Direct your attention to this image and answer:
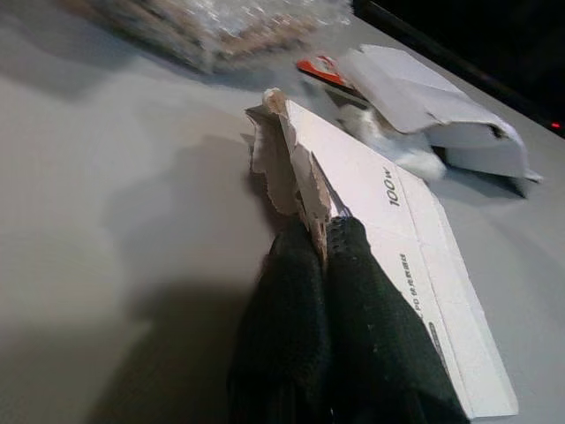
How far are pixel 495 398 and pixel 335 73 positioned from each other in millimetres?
247

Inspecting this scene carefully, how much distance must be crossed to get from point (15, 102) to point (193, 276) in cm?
8.3

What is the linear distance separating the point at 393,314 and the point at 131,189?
89mm

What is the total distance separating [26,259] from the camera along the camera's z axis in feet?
0.278

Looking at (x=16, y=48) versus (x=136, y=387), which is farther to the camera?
(x=16, y=48)

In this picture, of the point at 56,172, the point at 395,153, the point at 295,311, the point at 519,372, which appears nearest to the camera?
the point at 295,311

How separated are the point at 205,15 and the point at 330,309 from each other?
15.2cm

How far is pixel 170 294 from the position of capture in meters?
0.096

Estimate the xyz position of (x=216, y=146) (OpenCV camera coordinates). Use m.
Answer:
(-0.029, -0.028, 0.153)

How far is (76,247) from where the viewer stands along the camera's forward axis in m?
0.092

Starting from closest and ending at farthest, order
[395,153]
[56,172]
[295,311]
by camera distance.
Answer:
[295,311], [56,172], [395,153]

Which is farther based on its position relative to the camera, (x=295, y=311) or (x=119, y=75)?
(x=119, y=75)

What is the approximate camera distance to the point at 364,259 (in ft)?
0.232

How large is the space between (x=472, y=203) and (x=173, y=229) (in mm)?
223

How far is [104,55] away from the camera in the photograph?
0.522ft

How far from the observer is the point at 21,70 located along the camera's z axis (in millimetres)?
128

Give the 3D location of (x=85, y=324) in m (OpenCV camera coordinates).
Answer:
(-0.046, 0.026, 0.082)

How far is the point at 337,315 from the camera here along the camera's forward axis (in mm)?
63

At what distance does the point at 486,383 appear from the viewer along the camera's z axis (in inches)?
4.82

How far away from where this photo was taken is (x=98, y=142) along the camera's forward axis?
0.399 ft

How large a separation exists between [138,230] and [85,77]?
79 mm

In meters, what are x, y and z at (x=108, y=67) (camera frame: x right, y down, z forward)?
(-0.076, -0.062, 0.155)
